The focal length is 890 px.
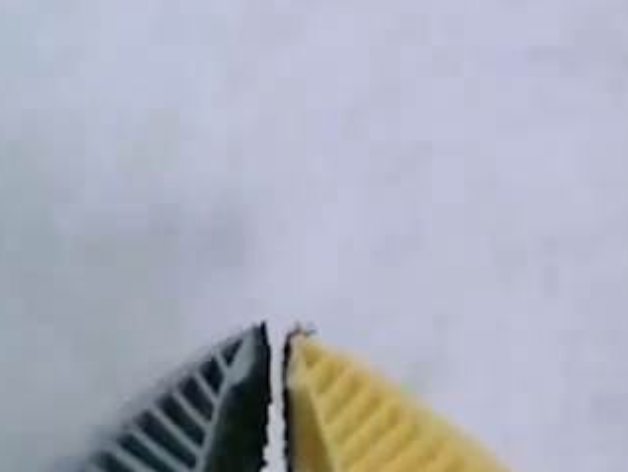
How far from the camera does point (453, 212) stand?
0.603 ft

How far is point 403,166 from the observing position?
0.187 m

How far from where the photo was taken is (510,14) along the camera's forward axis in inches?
7.63

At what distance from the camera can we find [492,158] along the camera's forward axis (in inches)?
7.33

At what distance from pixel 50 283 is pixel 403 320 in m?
0.072

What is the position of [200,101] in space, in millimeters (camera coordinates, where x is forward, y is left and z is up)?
(192, 24, 29)

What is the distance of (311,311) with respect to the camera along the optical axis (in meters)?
0.181

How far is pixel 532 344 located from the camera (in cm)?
17.7

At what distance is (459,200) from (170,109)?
0.065 meters

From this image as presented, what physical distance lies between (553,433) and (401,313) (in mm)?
37

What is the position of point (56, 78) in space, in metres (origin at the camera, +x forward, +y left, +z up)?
(0.195, 0.056, 0.034)

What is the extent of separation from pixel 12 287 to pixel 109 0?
0.067 metres

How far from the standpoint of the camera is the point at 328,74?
192 millimetres

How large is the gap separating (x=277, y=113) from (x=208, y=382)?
3.39 inches

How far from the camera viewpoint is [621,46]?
0.191m

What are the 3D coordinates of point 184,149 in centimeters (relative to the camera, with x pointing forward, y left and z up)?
(19.0, 2.7, 1.8)

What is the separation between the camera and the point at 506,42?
0.631 feet
